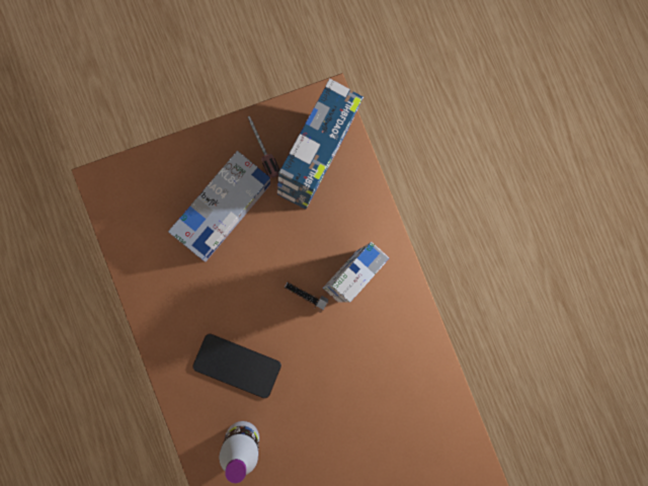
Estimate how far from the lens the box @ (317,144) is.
Depth: 99.5 centimetres.
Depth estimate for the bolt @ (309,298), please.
Estimated at 116.2 centimetres.
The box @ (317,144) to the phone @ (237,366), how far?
About 42.8 centimetres, straight-line.
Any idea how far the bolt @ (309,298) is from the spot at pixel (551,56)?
136.0 centimetres
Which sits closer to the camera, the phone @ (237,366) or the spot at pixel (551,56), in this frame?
I'd say the phone @ (237,366).
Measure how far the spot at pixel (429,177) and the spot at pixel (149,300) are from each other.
Somewhere around 109.1 centimetres.
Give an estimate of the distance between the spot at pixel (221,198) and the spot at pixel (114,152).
93.0 centimetres or so.
